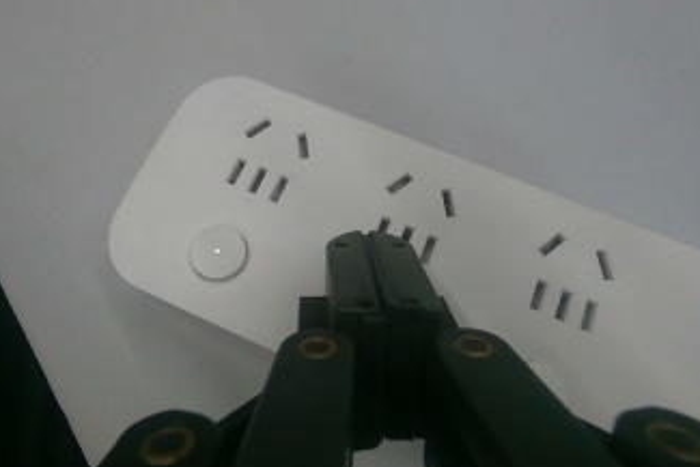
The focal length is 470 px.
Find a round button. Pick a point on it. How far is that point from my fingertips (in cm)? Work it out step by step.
Where the fingertips would meet: at (350, 268), depth ~ 11.2 cm
Round button: at (216, 250), depth ~ 12.0 cm
Forward = object depth - fingertip depth = 12.0 - 11.2 = 0.8 cm
Right of the fingertips ~ -3.4 cm
Down from the fingertips ~ -0.4 cm
Straight-line distance = sqrt(forward**2 + right**2 + down**2) = sqrt(0.8**2 + (-3.4)**2 + (-0.4)**2) = 3.5 cm
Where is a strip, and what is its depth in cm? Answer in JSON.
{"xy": [462, 222], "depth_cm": 12.3}
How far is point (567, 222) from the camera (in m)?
0.122
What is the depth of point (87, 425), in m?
0.138
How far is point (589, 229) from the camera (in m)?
0.121
